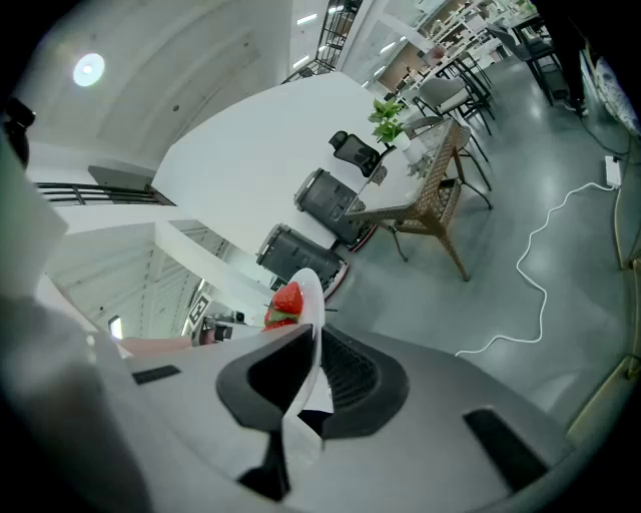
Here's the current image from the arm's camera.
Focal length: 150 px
[request] I want to know how far the spot at column 281, row 164 is from the camera. Give it in m.
[reply] 2.09 m
[request] I want to know how far the spot at column 307, row 222 is from the camera. Give it in m.
[reply] 2.36 m
[request] I want to know how far the spot at column 308, row 248 is from the camera. Give it in m.
[reply] 1.83 m
[request] I want to know how far the spot at column 434, row 278 is from the camera. Give it in m.
[reply] 0.86 m
[request] I want to know how far the spot at column 365, row 178 is from the camera. Give it in m.
[reply] 2.21 m
[request] I want to know how far the spot at column 225, row 285 is from the camera. Give it in m.
[reply] 1.58 m
